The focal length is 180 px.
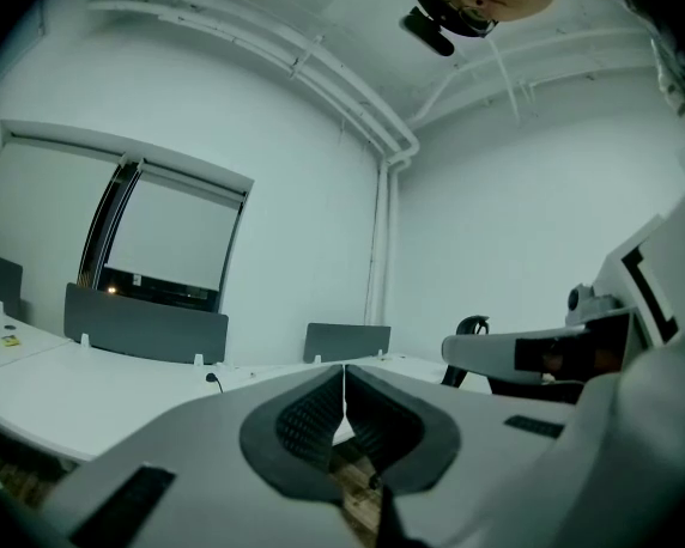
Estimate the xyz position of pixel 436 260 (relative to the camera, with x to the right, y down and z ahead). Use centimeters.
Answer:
(82.8, -12.4, 149.0)

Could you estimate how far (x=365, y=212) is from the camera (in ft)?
5.274

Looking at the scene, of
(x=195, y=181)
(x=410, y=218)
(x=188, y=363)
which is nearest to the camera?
(x=188, y=363)

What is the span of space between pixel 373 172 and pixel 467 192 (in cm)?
95.2

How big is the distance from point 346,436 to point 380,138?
94.98 inches

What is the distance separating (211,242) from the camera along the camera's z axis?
946mm

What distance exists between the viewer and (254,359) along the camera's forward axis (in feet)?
2.917

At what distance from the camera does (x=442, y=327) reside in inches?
52.60

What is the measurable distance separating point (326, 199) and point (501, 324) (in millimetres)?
1608

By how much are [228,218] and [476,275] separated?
1.826 m

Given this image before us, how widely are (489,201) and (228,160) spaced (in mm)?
1947

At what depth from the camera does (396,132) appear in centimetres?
182.9

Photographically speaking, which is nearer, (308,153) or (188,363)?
(188,363)

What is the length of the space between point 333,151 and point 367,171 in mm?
430

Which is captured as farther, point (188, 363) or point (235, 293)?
point (235, 293)

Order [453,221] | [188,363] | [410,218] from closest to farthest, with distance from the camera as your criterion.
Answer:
[188,363]
[453,221]
[410,218]

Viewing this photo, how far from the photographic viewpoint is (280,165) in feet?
3.561

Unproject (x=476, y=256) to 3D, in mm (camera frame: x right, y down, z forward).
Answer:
(1073, -144, 1263)

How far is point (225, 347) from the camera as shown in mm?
797

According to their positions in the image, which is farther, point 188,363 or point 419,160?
point 419,160

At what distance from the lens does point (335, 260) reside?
1.332m

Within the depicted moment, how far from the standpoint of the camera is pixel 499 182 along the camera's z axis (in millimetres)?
1180

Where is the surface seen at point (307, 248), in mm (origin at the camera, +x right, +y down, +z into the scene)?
(-234, -171, 1180)
